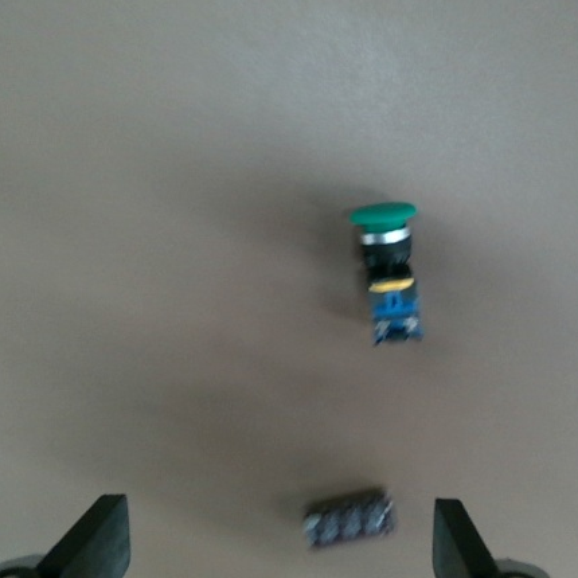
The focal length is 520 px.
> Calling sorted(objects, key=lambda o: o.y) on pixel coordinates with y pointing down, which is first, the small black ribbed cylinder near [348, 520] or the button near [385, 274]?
The button
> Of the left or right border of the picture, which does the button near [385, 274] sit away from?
Left
